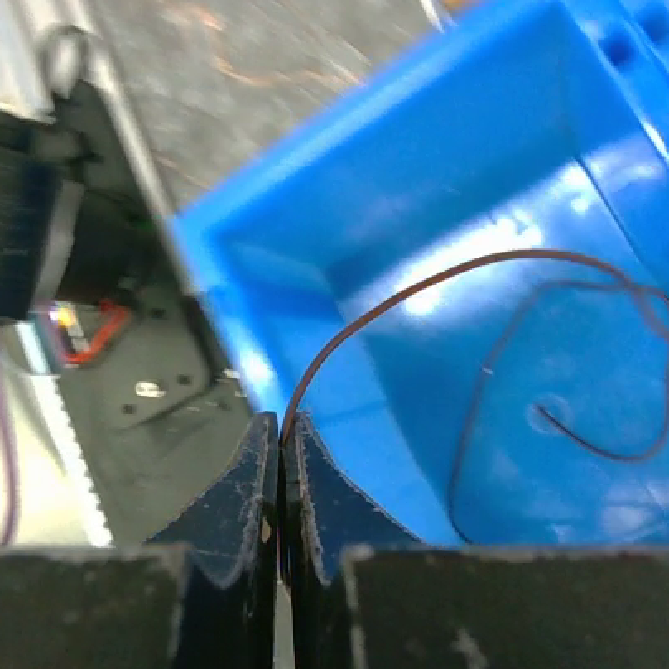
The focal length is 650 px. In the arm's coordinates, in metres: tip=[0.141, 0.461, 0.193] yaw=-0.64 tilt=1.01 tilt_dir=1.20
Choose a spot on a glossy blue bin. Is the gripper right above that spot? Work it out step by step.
Glossy blue bin: pixel (537, 126)
Spot straight below the gripper: (422, 413)
Offset right in the picture ~ 0.057 m
Offset up in the picture ~ 0.110 m
Picture right, in the arm's axes = (cos(yaw), sin(yaw)) = (cos(-0.64), sin(-0.64)) = (0.802, -0.597)
Picture up, in the arm's axes = (-sin(yaw), cos(yaw)) = (0.597, 0.802)
Move = offset right * picture right + offset up * picture up = 0.057 * (0.802, -0.597) + 0.110 * (0.597, 0.802) = (0.111, 0.054) m
Goal = tip + move = (0.141, 0.461) + (0.111, 0.054) = (0.252, 0.515) m
Distance to move = sqrt(0.111**2 + 0.054**2) = 0.123 m
Lined up (within 0.02 m)? 0.123 >= 0.02, so no
